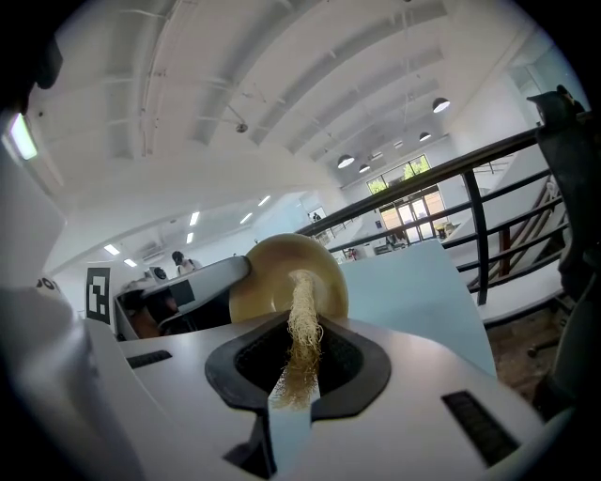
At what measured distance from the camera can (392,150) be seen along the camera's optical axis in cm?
449.5

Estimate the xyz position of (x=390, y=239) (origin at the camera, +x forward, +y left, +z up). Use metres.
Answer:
(6.147, -4.203, 0.149)

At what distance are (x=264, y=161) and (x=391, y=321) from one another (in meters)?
4.120

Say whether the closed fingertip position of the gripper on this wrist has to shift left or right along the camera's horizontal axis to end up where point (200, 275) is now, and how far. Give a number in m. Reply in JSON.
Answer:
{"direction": "left", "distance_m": 0.084}

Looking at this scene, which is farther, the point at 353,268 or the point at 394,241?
the point at 394,241

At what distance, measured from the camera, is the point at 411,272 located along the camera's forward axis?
0.372 meters

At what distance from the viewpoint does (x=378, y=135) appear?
4173 mm

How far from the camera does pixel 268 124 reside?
276.1 cm

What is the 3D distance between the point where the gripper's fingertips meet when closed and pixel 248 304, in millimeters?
70

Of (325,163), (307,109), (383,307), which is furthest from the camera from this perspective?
(325,163)

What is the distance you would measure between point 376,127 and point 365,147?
0.934 m

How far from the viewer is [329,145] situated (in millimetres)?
4384

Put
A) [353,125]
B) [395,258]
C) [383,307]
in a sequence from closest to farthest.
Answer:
[383,307]
[395,258]
[353,125]

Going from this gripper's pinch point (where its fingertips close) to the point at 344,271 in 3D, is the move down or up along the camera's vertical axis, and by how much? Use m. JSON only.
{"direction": "down", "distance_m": 0.084}

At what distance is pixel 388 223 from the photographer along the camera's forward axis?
633.1 centimetres

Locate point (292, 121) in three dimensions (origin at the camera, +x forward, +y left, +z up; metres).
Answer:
(2.980, 0.235, 3.064)

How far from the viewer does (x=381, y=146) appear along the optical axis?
450.8cm

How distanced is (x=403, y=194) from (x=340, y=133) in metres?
4.842

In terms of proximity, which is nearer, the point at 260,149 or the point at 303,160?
the point at 260,149

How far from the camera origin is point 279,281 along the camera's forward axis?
0.512 ft

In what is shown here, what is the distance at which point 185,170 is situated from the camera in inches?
78.68

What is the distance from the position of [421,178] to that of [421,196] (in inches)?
276.45

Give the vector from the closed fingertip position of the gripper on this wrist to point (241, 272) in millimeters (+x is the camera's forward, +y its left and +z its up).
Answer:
(29, 53, 22)

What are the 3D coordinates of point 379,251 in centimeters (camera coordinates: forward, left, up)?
(615.3, -363.8, -42.4)

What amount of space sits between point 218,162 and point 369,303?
344.0 centimetres

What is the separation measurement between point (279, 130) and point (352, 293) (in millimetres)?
4128

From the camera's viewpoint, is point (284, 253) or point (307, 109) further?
point (307, 109)
